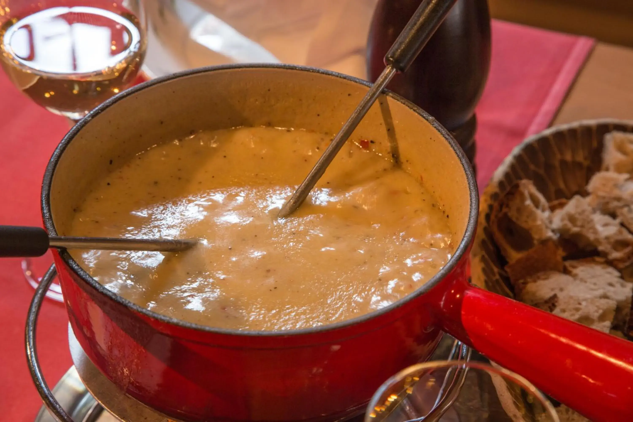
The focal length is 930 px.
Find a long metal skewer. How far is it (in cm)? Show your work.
Location: (121, 243)
Edges: (49, 242), (194, 245)
Size in pixels = √((194 − 49)² + (245 − 242)²) = 145 px
True size ≈ 6.6 cm
Distance = focal length × true size / size in pixels = 930 × 6.6 / 145 = 42.3 cm
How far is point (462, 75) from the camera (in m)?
0.551
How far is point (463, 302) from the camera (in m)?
0.413
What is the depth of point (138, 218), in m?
0.496
